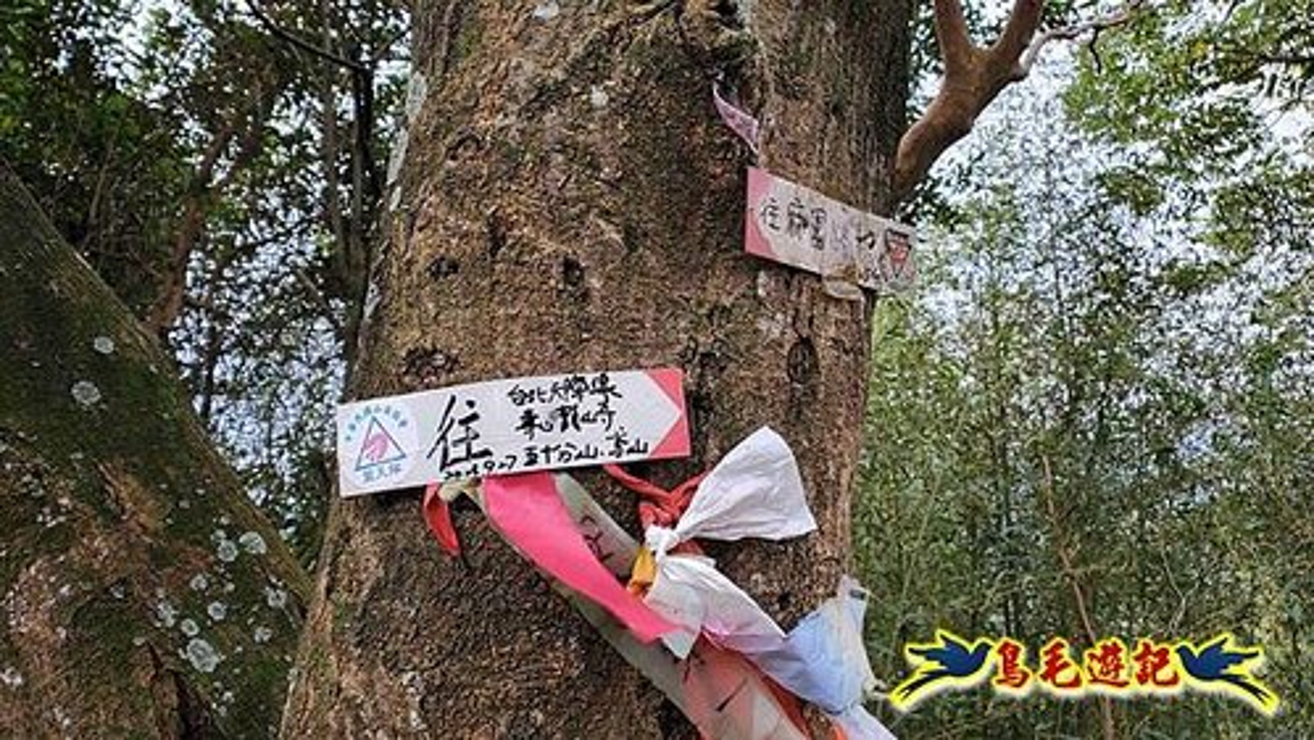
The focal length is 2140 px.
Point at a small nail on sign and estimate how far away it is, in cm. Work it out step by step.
Position in the image: (512, 427)
Opposite edges: (338, 449), (683, 409)
Size in the image = √((683 − 338)² + (449 − 409)²) = 347 px
Real size ≈ 20.1 cm
Distance from the camera = focal length × real size ÷ size in the image = 2140 × 20.1 ÷ 347 = 124.0 cm
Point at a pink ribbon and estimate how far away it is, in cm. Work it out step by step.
Position in the image: (562, 549)
Opposite edges: (488, 477), (659, 635)
Size in the image = √((659 − 488)² + (635 − 477)²) = 233 px
Real size ≈ 13.1 cm
Distance from the camera = focal length × real size ÷ size in the image = 2140 × 13.1 ÷ 233 = 120.3 cm
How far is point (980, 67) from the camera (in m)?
1.604
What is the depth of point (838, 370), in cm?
134.7
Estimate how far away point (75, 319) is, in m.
1.689
